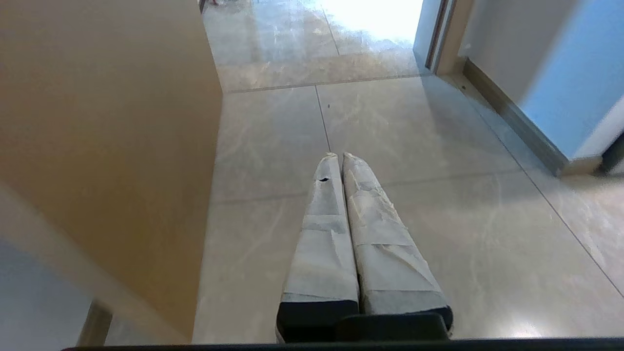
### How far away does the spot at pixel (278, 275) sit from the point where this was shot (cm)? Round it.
The z-distance from the camera to the spot at pixel (278, 275) is 81 cm.

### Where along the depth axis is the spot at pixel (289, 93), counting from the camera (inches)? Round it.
Measured from the camera, the spot at pixel (289, 93) is 54 in away.

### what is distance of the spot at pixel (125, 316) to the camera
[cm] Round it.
In camera coordinates, the spot at pixel (125, 316) has a depth of 52 cm.

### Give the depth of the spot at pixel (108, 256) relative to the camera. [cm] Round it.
The spot at pixel (108, 256) is at a depth of 43 cm.

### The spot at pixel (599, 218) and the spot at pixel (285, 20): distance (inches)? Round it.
Straight-line distance, the spot at pixel (599, 218) to the spot at pixel (285, 20): 70 in.

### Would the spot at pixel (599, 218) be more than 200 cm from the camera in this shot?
No.

